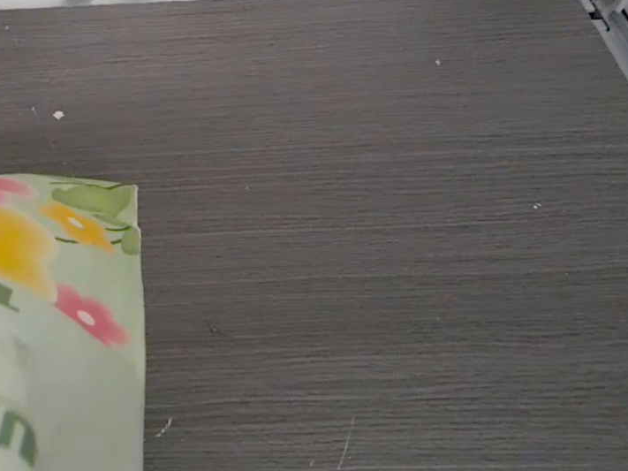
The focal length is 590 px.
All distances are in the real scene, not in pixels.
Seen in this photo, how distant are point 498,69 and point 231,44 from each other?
0.186 m

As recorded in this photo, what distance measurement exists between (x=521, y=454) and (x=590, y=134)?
0.215m

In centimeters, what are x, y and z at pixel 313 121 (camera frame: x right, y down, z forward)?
(-0.3, -7.4, 44.1)

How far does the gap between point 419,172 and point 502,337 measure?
10.3 centimetres

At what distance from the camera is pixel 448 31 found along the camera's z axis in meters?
0.511

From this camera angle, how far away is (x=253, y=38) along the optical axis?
0.466m

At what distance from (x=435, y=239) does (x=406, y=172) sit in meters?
0.045

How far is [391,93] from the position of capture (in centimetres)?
46.9

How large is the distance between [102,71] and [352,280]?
0.722 ft

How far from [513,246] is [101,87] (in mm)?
277

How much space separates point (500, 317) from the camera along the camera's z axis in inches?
15.98

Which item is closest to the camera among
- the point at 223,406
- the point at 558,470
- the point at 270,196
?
the point at 223,406

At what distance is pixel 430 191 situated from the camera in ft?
1.430

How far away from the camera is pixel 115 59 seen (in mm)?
426

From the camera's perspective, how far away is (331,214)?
0.410 meters

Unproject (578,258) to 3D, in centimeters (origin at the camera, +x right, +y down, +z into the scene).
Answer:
(14.0, 1.0, 43.8)

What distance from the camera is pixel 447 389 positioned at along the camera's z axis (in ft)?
1.238

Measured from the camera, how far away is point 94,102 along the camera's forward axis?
40.3 cm

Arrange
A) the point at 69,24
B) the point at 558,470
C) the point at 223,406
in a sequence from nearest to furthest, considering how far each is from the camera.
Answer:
the point at 223,406
the point at 558,470
the point at 69,24

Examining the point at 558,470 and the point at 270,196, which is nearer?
the point at 558,470

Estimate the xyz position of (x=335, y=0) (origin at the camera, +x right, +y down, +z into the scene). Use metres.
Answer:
(0.015, -0.175, 0.504)

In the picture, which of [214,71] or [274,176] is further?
[214,71]

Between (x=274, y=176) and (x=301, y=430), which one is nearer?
(x=301, y=430)
